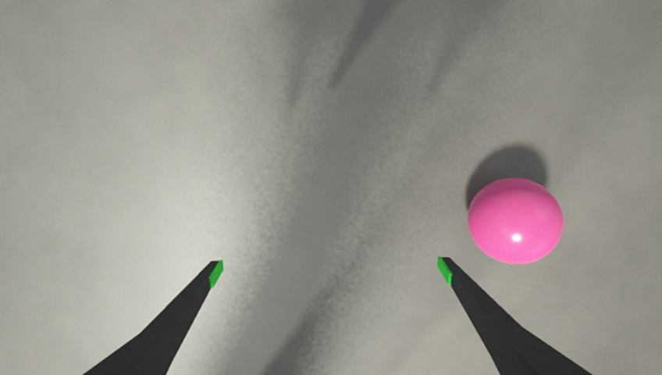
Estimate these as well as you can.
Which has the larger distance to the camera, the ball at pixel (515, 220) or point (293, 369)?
That would be point (293, 369).
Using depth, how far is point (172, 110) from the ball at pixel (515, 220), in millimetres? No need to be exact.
They're about 229 mm apart.
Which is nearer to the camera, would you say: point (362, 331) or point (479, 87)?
Point (479, 87) is nearer.
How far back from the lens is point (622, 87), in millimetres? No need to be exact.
Close to 249 mm.
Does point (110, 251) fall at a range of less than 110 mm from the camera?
Nope
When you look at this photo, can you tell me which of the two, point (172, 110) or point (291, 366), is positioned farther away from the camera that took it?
Looks like point (291, 366).
